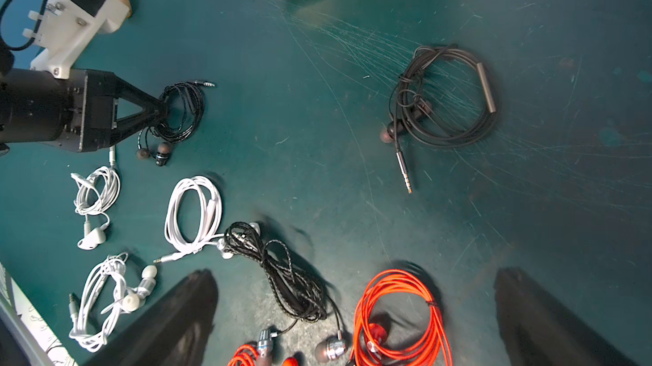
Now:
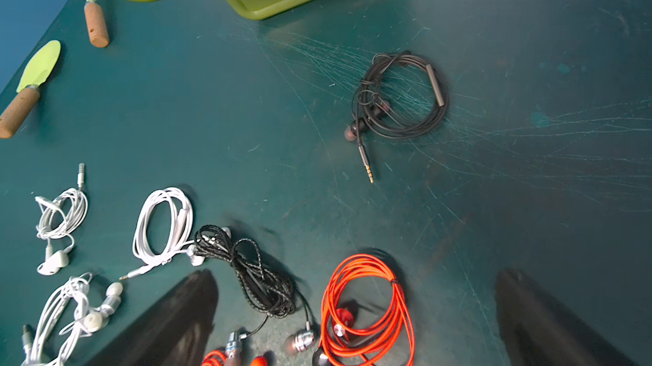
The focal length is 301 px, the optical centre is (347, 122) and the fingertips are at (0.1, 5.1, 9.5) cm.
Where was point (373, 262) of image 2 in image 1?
[409, 279]
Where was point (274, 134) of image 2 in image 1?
[303, 127]
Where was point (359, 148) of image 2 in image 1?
[397, 154]
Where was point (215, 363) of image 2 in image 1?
[246, 357]
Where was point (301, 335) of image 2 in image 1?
[333, 344]
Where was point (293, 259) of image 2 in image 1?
[324, 263]
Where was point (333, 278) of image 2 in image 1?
[366, 292]
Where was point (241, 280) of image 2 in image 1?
[272, 282]
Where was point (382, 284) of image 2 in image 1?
[417, 302]
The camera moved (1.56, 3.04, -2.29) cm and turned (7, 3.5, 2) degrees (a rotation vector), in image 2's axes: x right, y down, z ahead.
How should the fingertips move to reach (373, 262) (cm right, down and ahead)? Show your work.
In image 1: (409, 279)
Lens distortion: small
With the camera's turn undone = (409, 279) rotated by (-7, -3.5, -2) degrees = (400, 325)
Disparity in y = 325 - 262 = 63 px
Pixels from centre = 325 - 122 = 203 px
Depth = (focal length * move down - pixels from centre * move ahead) / disparity = (301 * 3.04 - 203 * (-2.29)) / 63 = (915.04 - (-464.87)) / 63 = 1379.91 / 63 = 21.9 cm
Right of the camera ≈ 1.9 cm
Down from the camera ≈ 9.5 cm
From the fingertips = (right, down, depth) - fingertips = (1.9, 9.5, 21.9) - (0.1, 5.1, 9.5) = (1.8, 4.4, 12.4) cm
If I closed now, would that point be between the fingertips? no
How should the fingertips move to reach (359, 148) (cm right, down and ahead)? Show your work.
In image 1: (397, 154)
Lens distortion: small
With the camera's turn undone = (397, 154) rotated by (-7, -3.5, -2) degrees = (381, 190)
Disparity in y = 190 - 148 = 42 px
Pixels from centre = 190 - 122 = 68 px
Depth = (focal length * move down - pixels from centre * move ahead) / disparity = (301 * 3.04 - 68 * (-2.29)) / 42 = (915.04 - (-155.72)) / 42 = 1070.76 / 42 = 25.5 cm
Right of the camera = (x - centre x) * depth / focal length = (359 - 347) * 25.5 / 301 = 1.0 cm
Down from the camera = (y - centre y) * depth / focal length = (148 - 122) * 25.5 / 301 = 2.2 cm
From the fingertips = (right, down, depth) - fingertips = (1.0, 2.2, 25.5) - (0.1, 5.1, 9.5) = (0.9, -2.9, 16.0) cm
If I closed now, would that point be between the fingertips? no
